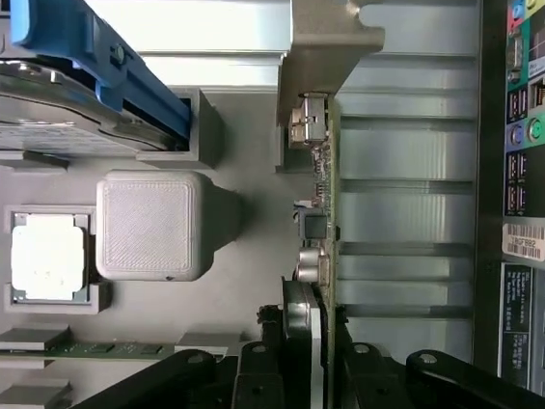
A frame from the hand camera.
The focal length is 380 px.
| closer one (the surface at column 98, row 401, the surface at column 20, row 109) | the surface at column 98, row 401 |
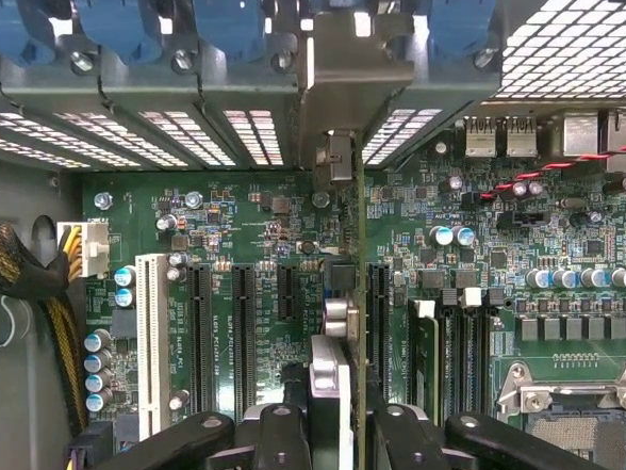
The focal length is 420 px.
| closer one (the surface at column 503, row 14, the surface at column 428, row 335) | the surface at column 503, row 14 |
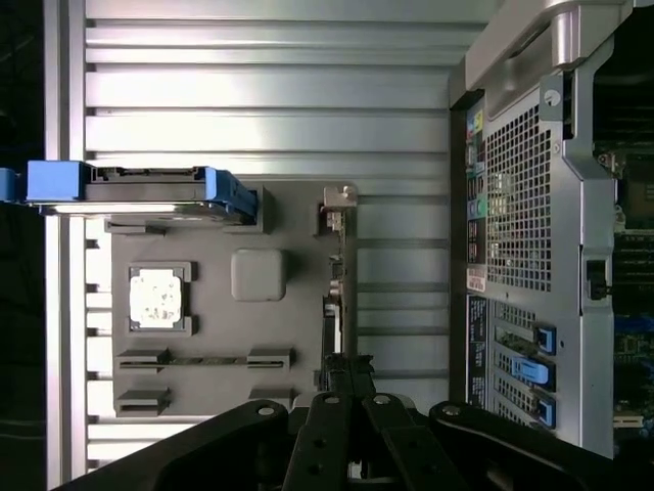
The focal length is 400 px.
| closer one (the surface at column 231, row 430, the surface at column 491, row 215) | the surface at column 231, row 430 |
